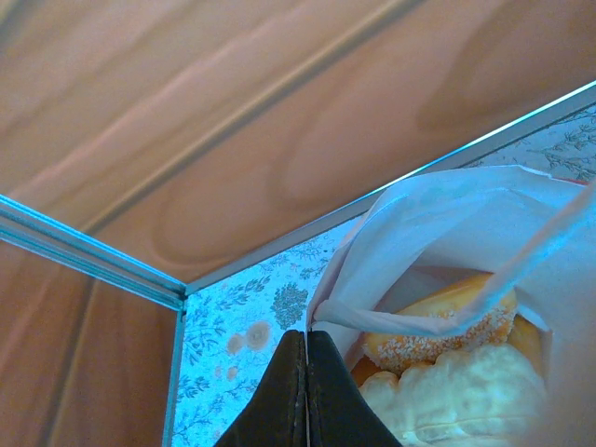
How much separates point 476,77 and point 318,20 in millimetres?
185

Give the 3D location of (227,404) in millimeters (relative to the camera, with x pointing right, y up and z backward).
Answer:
(-88, -227, -450)

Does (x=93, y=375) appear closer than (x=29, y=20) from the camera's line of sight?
No

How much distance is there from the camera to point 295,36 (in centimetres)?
34.8

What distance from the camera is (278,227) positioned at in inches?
22.02

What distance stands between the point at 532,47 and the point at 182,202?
0.451 m

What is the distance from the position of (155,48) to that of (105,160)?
0.162m

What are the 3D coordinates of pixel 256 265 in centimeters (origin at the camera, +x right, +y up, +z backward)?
(-6.3, -6.5, -54.4)

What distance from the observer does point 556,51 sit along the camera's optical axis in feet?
1.230

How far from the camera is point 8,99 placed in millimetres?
366

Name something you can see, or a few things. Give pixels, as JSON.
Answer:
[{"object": "sesame-topped roll", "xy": [438, 340]}]

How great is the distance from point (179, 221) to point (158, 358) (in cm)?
24.0

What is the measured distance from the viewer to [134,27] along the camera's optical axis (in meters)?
0.328

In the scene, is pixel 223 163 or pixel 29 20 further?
pixel 223 163

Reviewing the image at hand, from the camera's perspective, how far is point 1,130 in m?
0.392

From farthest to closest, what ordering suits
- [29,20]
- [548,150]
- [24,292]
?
[24,292] → [548,150] → [29,20]

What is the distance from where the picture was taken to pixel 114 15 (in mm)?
319

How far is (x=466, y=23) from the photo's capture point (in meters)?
0.350
